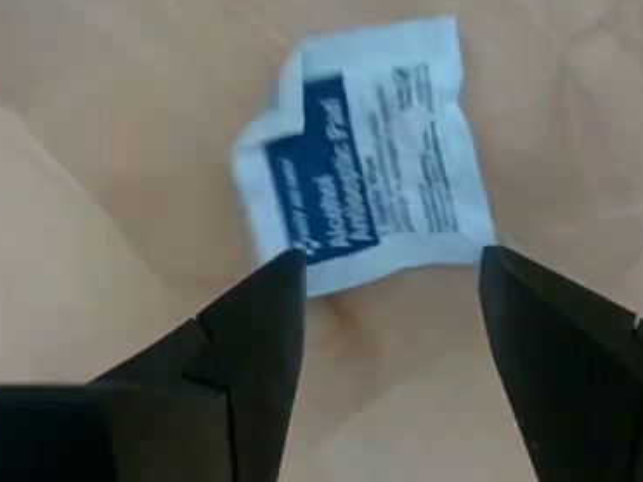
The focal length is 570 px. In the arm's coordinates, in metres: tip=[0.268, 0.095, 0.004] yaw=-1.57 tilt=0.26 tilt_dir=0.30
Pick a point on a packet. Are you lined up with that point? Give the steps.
Packet: at (366, 184)
Where the gripper would land: (390, 257)
Offset right in the picture ~ -0.005 m
Offset up in the picture ~ 0.015 m
Picture right, in the arm's axes = (cos(yaw), sin(yaw)) = (cos(-1.57), sin(-1.57)) = (0.001, -1.000)
Picture up, in the arm's axes = (-sin(yaw), cos(yaw)) = (1.000, 0.001)
Move = offset right * picture right + offset up * picture up = -0.005 * (0.001, -1.000) + 0.015 * (1.000, 0.001) = (0.015, 0.005) m
New position = tip + move = (0.268, 0.095) + (0.015, 0.005) = (0.283, 0.100) m
Distance to move = sqrt(0.015**2 + 0.005**2) = 0.016 m
Lined up (within 0.02 m)? 0.016 < 0.02, so yes
